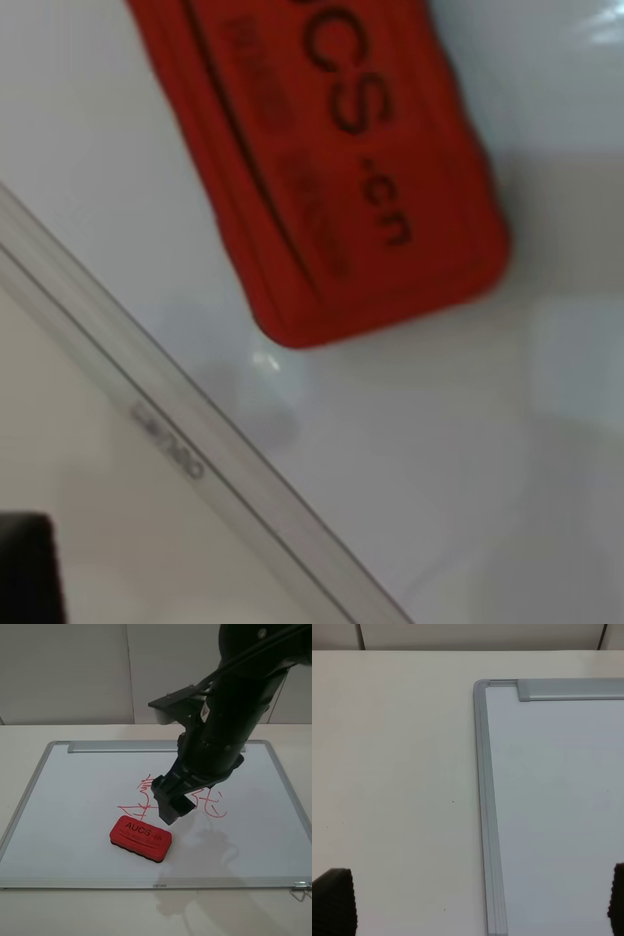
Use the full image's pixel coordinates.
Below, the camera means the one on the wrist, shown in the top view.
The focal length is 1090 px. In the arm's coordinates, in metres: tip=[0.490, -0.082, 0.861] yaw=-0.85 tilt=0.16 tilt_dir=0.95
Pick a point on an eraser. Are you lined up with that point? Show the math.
Eraser: pixel (299, 85)
Going straight down, the gripper lands at: (478, 303)
Error right in the picture ≈ -0.038 m
Error up in the picture ≈ 0.045 m
Picture right, in the arm's axes = (cos(yaw), sin(yaw)) = (cos(-0.85), sin(-0.85)) = (0.660, -0.751)
Picture up, in the arm's axes = (-sin(yaw), cos(yaw)) = (0.751, 0.660)
Move = error right × picture right + error up × picture up = -0.038 × (0.660, -0.751) + 0.045 × (0.751, 0.660) = (0.009, 0.058) m
New position = tip + move = (0.490, -0.082) + (0.009, 0.058) = (0.499, -0.024) m
Distance to move = √(0.009² + 0.058²) = 0.059 m
Lined up (within 0.02 m)? 0.059 ≥ 0.02, so no
